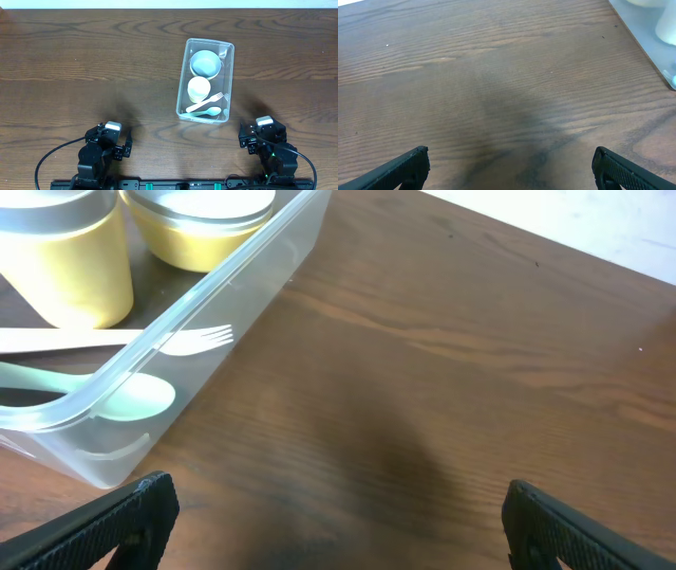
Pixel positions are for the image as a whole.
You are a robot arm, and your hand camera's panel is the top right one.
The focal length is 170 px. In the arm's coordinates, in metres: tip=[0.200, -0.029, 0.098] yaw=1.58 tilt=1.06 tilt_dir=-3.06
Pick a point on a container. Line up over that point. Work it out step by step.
Container: pixel (655, 31)
Where the gripper would land: (519, 182)
Error right in the picture ≈ 0.229 m
Error up in the picture ≈ 0.218 m
Picture right, in the arm's axes = (cos(yaw), sin(yaw)) = (cos(1.58), sin(1.58)) = (-0.009, 1.000)
Picture up, in the arm's axes = (-sin(yaw), cos(yaw)) = (-1.000, -0.009)
Move = error right × picture right + error up × picture up = 0.229 × (-0.009, 1.000) + 0.218 × (-1.000, -0.009) = (-0.220, 0.227) m
Target = tip + move = (0.200, -0.029) + (-0.220, 0.227) = (-0.020, 0.198) m
Length of the move = √((-0.220)² + 0.227²) = 0.316 m
Already lined up (within 0.02 m)? 0.316 ≥ 0.02, so no
